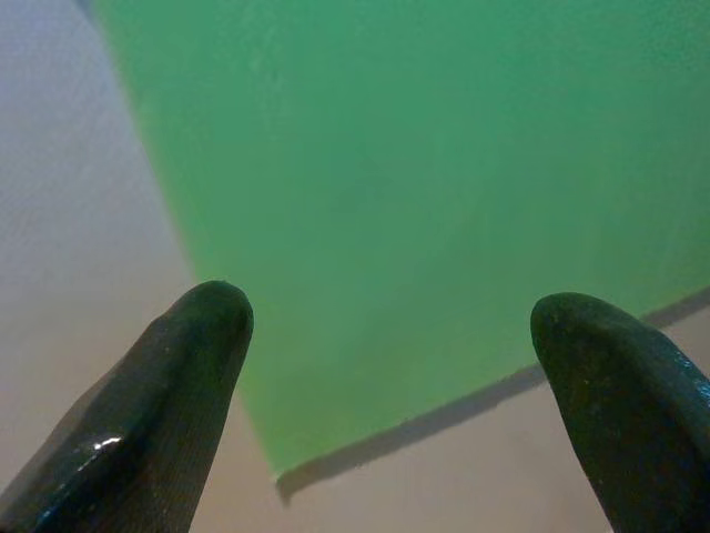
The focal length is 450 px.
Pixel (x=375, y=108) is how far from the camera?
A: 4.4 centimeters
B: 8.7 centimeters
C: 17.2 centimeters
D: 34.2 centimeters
C
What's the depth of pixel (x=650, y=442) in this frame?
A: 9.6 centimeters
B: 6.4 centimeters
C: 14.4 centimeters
B
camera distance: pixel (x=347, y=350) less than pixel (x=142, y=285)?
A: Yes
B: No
B
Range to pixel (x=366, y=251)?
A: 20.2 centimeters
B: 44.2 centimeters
A
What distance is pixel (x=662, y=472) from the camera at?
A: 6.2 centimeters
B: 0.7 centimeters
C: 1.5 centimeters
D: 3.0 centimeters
A
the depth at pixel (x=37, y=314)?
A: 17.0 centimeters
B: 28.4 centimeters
A
